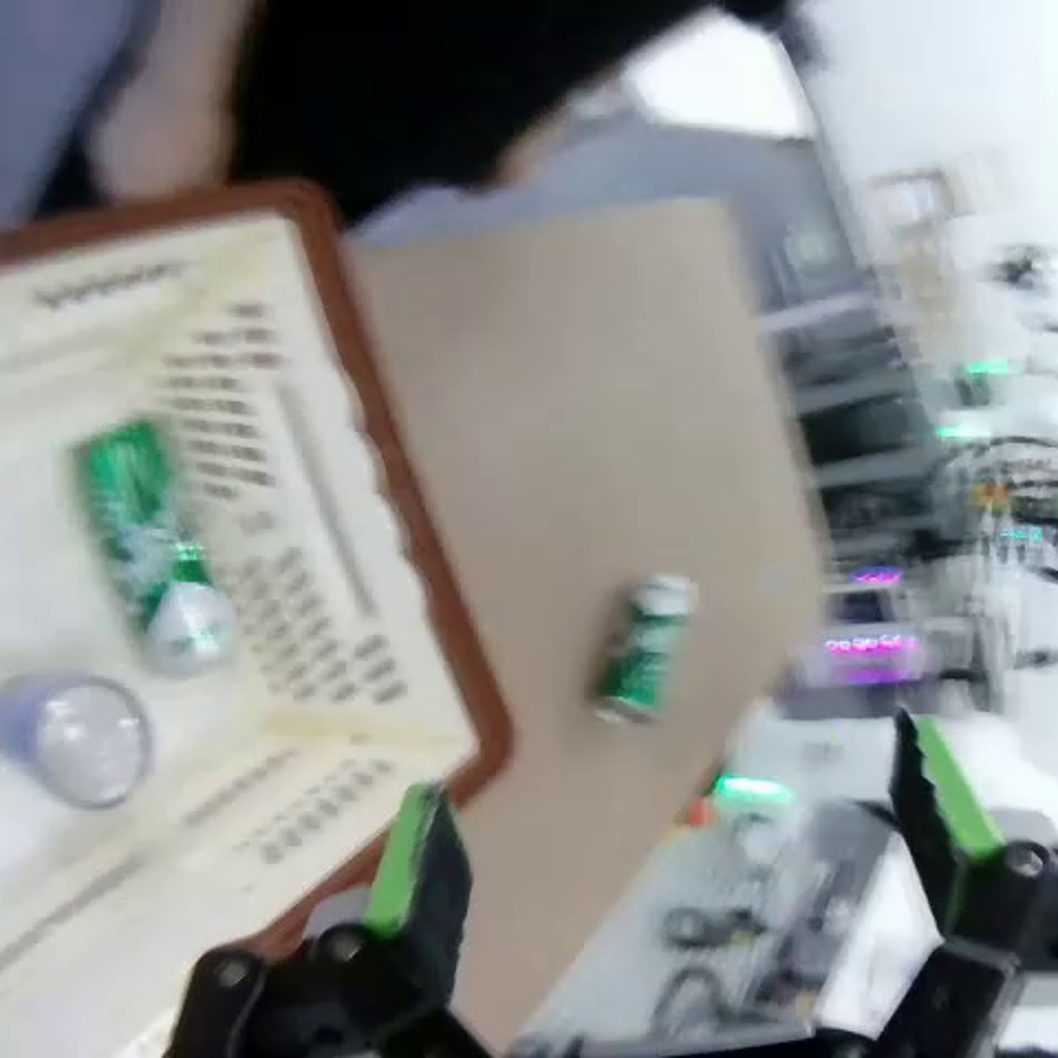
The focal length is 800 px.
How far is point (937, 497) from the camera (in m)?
2.469
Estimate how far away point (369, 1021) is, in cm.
8.1
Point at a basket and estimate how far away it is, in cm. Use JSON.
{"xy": [389, 554], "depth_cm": 30.9}
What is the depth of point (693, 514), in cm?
85.6
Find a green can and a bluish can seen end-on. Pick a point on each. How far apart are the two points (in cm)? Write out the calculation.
Green can: at (642, 644), depth ~ 68.8 cm
Bluish can seen end-on: at (69, 739), depth ~ 23.6 cm
Gap across the image ~ 22.0 cm
Depth gap = 68.8 - 23.6 = 45.2 cm
Straight-line distance = sqrt(gap across the image**2 + depth gap**2) = sqrt(22.0**2 + 45.2**2) = 50.3 cm
